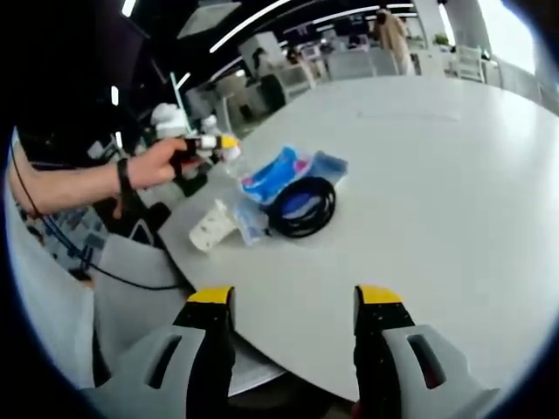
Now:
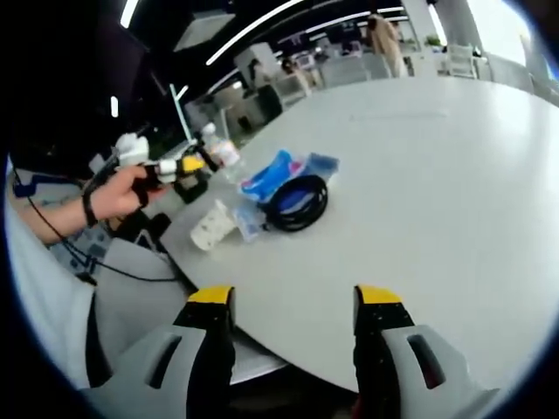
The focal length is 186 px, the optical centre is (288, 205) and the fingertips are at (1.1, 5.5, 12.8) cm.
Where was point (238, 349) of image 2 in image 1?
[238, 356]
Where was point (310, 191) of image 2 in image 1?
[316, 195]
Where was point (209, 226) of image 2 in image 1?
[208, 227]
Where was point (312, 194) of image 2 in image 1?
[318, 198]
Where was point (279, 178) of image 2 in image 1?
[283, 178]
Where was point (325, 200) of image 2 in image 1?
[333, 206]
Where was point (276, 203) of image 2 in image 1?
[280, 206]
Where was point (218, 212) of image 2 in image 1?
[218, 213]
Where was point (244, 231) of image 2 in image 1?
[245, 234]
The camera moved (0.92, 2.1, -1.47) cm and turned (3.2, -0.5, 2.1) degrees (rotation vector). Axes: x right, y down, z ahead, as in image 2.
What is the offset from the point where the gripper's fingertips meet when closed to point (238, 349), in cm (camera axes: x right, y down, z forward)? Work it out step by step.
Same point in image 1: (238, 356)
Lens distortion: too large to triangulate
Depth ≈ 17.5 cm
Right of the camera ≈ -6.2 cm
Down from the camera ≈ 18.2 cm
Offset = (right, down, depth) - fingertips = (-6.2, 18.2, 17.5) - (1.1, 5.5, 12.8) = (-7.3, 12.7, 4.7) cm
Between the fingers? no
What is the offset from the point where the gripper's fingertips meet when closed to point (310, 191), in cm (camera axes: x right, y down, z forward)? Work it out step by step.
Same point in image 1: (316, 195)
Lens distortion: small
Corrected for the turn = (316, 195) rotated by (-3.2, 0.5, -2.1) degrees = (317, 204)
Shift in y = 204 - 191 = 13 px
Pixels from centre = 204 - 205 = -1 px
Depth = (focal length · move down - pixels from centre · move ahead) / shift = (186 · 2.1 - (-1) · (-1.47)) / 13 = (390.6 - 1.47) / 13 = 389.13 / 13 = 29.9 cm
Right of the camera = (x - centre x) · depth / focal length = (310 - 288) · 29.9 / 186 = 3.5 cm
Down from the camera = (y - centre y) · depth / focal length = (191 - 205) · 29.9 / 186 = -2.3 cm
Offset = (right, down, depth) - fingertips = (3.5, -2.3, 29.9) - (1.1, 5.5, 12.8) = (2.4, -7.8, 17.1) cm
Between the fingers? no
